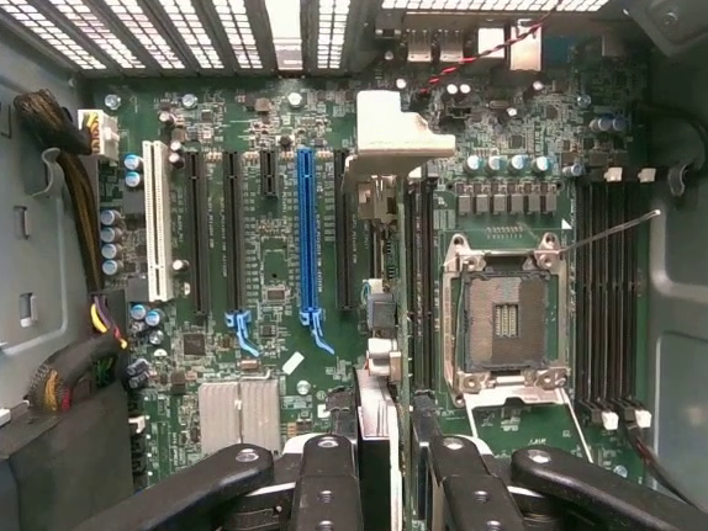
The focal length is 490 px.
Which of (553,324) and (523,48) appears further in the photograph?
(553,324)

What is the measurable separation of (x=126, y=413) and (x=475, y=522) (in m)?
0.221

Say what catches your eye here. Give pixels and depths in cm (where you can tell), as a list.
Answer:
- motherboard (269, 274): 27.7 cm
- gpu (379, 335)

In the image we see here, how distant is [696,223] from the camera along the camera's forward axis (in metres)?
0.266

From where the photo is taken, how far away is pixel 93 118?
0.787ft

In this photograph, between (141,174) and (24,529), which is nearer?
(24,529)

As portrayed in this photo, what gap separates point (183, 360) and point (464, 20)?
0.240 metres

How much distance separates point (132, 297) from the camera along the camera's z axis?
0.268 metres

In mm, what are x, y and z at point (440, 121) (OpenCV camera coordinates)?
(50, -83, 280)

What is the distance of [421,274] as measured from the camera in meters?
0.282

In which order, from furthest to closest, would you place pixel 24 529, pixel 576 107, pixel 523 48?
1. pixel 576 107
2. pixel 523 48
3. pixel 24 529

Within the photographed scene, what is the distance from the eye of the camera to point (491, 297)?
28.6cm

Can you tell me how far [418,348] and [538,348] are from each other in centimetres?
7.3

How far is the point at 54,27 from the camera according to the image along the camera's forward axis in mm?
202

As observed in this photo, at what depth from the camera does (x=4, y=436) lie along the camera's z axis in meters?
0.176

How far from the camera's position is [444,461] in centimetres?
10.8

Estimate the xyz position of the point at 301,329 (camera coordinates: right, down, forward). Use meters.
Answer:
(-0.030, 0.037, 0.280)

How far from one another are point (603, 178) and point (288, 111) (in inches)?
7.20
